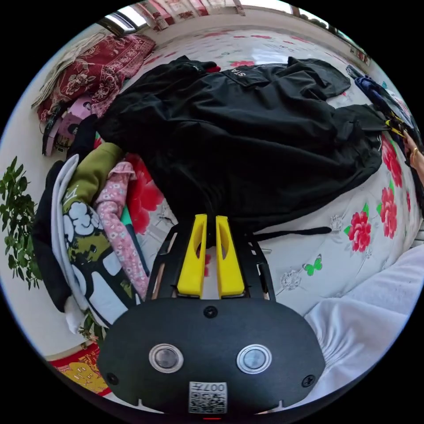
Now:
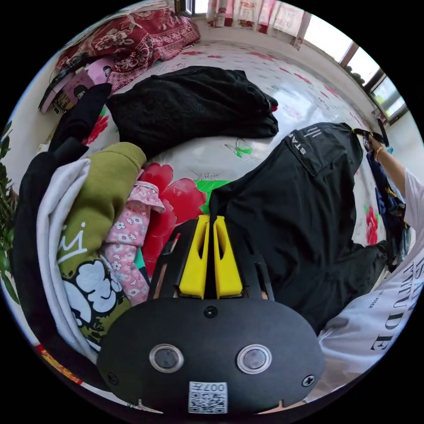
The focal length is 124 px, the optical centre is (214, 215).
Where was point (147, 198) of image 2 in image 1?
[121, 170]
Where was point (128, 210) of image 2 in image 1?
[110, 182]
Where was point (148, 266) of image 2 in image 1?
[134, 223]
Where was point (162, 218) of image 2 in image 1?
[138, 184]
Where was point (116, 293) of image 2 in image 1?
[94, 227]
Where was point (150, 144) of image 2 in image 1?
[123, 139]
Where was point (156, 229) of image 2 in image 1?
[135, 192]
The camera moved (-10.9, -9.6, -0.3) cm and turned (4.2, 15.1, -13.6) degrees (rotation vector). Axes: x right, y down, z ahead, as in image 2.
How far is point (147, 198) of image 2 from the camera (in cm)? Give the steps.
In image 1: (121, 170)
Lens distortion: too large to triangulate
Estimated depth ≈ 15.0 cm
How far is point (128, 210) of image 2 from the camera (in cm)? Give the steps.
In image 1: (110, 182)
Lens distortion: too large to triangulate
Estimated depth ≈ 13.7 cm
